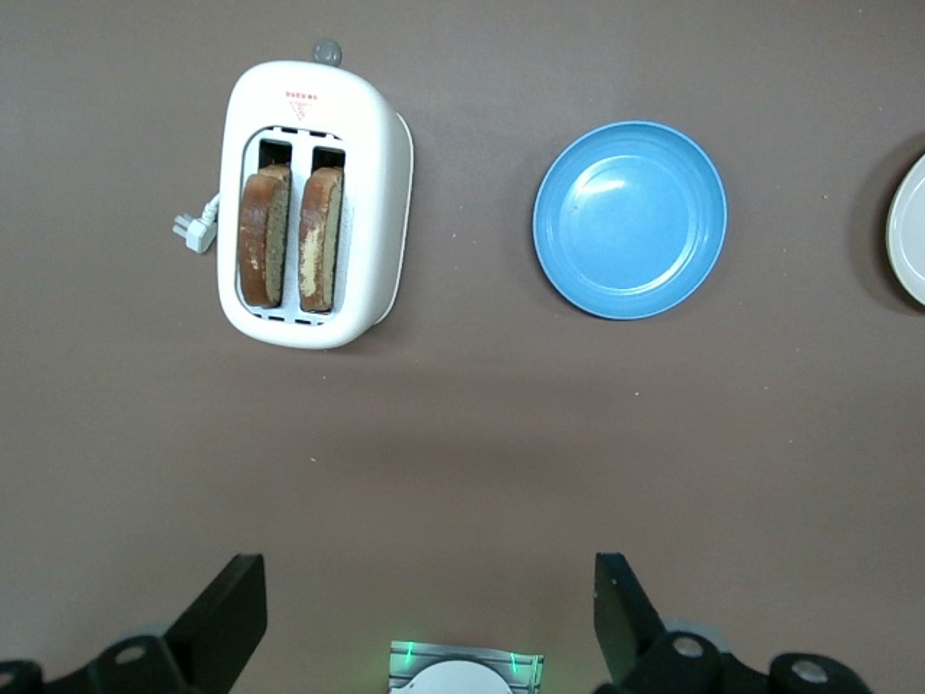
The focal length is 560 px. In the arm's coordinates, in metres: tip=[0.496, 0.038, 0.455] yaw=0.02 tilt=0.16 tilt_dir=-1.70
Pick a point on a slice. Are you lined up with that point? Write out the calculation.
Slice: pixel (265, 203)
Spot straight below the gripper: (467, 308)
Error right in the image ≈ -0.136 m
Error up in the image ≈ 0.111 m
Image right, in the arm's axes = (cos(yaw), sin(yaw)) = (cos(0.02), sin(0.02)) = (1.000, 0.020)
Image up, in the arm's axes = (-sin(yaw), cos(yaw)) = (-0.020, 1.000)
Move = error right × image right + error up × image up = -0.136 × (1.000, 0.020) + 0.111 × (-0.020, 1.000) = (-0.138, 0.108) m
Target = tip + move = (0.496, 0.038) + (-0.138, 0.108) = (0.358, 0.146) m
Distance to move = √((-0.138)² + 0.108²) = 0.175 m
Lined up (within 0.02 m)? 0.175 ≥ 0.02, so no
